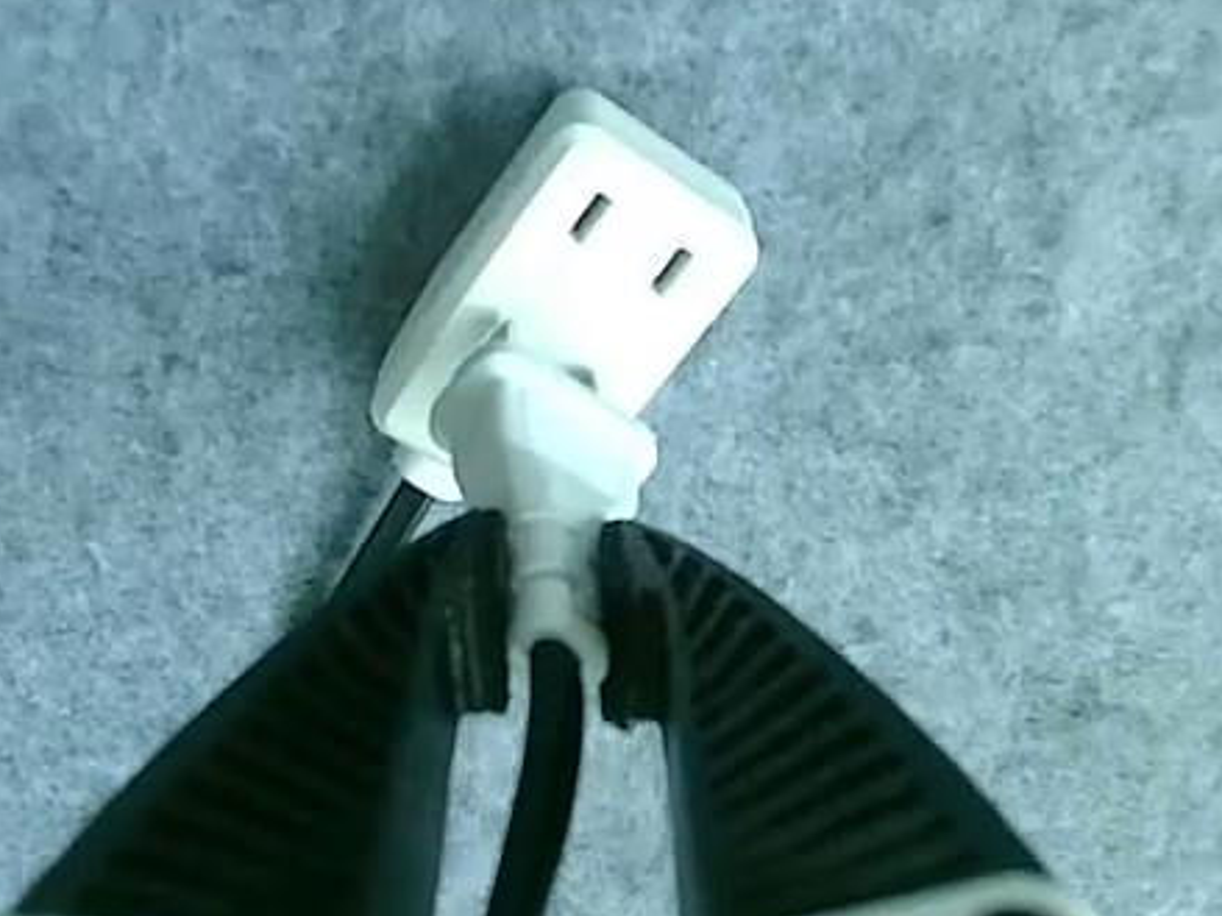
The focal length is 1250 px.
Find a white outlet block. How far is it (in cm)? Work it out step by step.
Pixel: (594, 254)
Opposite edges: (449, 248), (656, 393)
Span in pixels = √((656 - 449)² + (393 - 248)²) = 253 px
True span ≈ 3.1 cm
Depth = focal length × true span / span in pixels = 1250 × 3.1 / 253 = 15.3 cm
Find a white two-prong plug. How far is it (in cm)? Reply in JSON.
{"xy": [538, 441], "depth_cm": 13.1}
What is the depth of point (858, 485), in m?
0.178
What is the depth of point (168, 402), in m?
0.170
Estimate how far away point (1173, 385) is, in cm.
17.4
